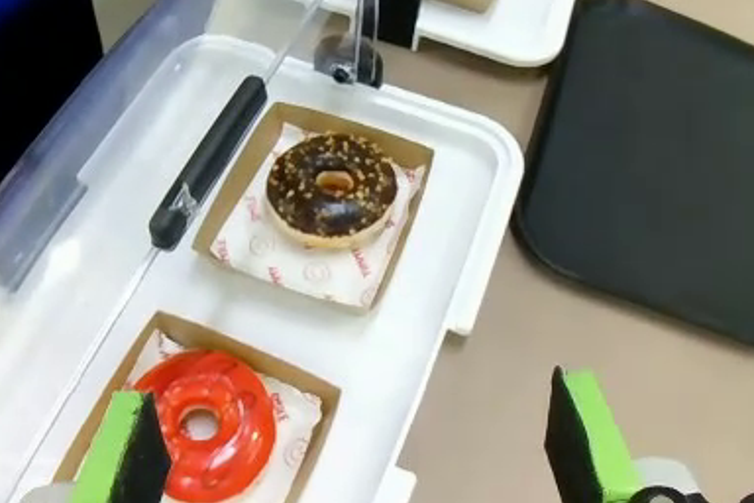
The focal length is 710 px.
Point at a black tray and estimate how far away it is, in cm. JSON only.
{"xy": [664, 197], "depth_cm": 53.2}
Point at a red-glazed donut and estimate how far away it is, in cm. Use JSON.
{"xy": [215, 468], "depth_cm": 38.3}
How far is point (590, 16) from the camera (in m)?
0.65
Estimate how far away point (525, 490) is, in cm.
40.5
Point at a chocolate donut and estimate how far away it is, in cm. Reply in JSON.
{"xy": [332, 183], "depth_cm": 50.8}
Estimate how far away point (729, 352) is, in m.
0.45
